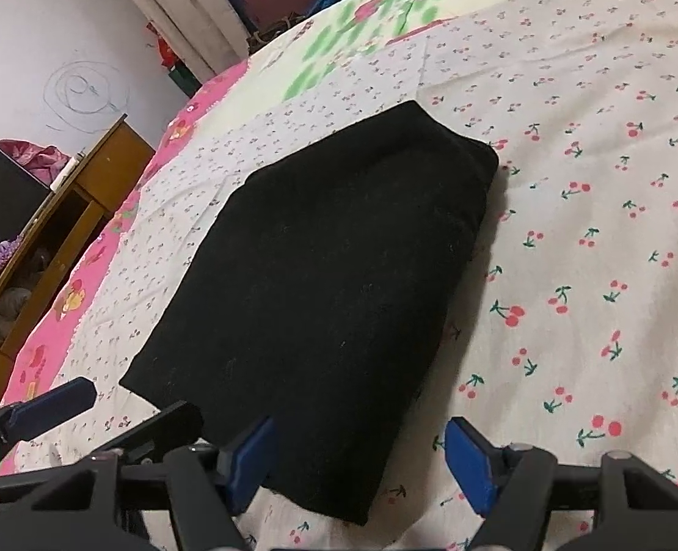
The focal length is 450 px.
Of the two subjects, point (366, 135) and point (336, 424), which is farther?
point (366, 135)

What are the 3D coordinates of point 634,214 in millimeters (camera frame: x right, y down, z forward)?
(159, -37, 207)

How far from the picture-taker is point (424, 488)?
0.194 metres

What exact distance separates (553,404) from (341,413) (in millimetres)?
96

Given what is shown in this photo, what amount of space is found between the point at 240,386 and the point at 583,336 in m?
0.172

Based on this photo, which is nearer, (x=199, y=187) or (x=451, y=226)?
(x=451, y=226)

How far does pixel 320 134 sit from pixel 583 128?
32.9 centimetres

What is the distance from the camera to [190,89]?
8.374 ft

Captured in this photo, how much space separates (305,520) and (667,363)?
0.195 m

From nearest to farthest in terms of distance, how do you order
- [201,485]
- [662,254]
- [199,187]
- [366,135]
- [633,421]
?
[201,485]
[633,421]
[662,254]
[366,135]
[199,187]

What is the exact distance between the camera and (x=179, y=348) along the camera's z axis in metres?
0.272

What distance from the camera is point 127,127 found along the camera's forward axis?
5.489 ft

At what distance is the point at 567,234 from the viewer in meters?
0.231

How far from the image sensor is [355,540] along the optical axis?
193 millimetres

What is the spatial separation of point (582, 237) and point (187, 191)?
573mm

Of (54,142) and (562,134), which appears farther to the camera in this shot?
(54,142)

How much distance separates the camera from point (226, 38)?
2.230 m

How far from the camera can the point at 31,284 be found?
137.2 centimetres

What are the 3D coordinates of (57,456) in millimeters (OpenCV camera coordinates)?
(-368, 222, 471)

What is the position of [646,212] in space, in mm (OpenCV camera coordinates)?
(163, -38, 201)

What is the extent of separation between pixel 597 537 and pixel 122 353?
527 millimetres

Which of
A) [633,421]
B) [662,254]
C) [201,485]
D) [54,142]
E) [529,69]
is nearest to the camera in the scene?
[201,485]

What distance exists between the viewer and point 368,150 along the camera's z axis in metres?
0.297
